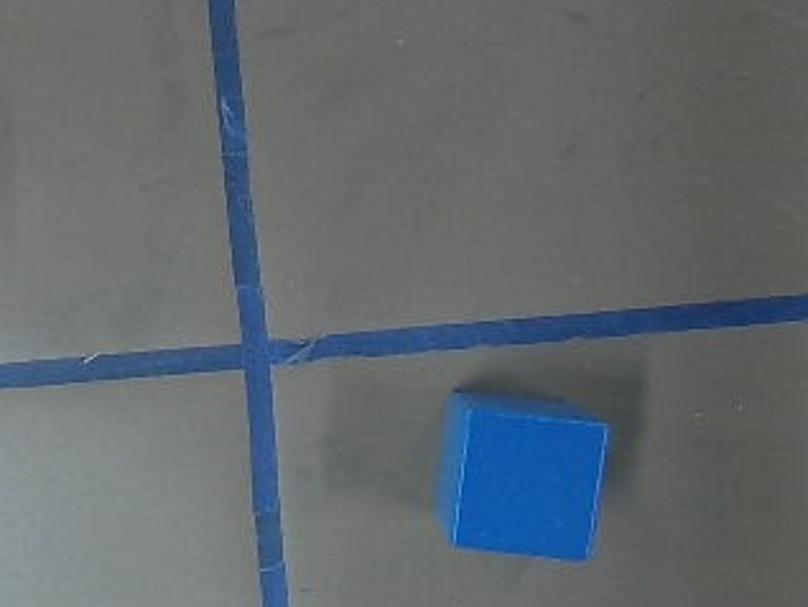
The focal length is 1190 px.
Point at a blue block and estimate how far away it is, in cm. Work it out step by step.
Pixel: (521, 480)
Edge pixels: (512, 553), (530, 401)
Size in the image = √((530 − 512)² + (553 − 401)²) = 153 px
Real size ≈ 5.2 cm
Distance from the camera = focal length × real size ÷ size in the image = 1190 × 5.2 ÷ 153 = 40.4 cm
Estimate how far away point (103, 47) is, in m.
0.45
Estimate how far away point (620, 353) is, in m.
0.45
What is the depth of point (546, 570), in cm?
45.9
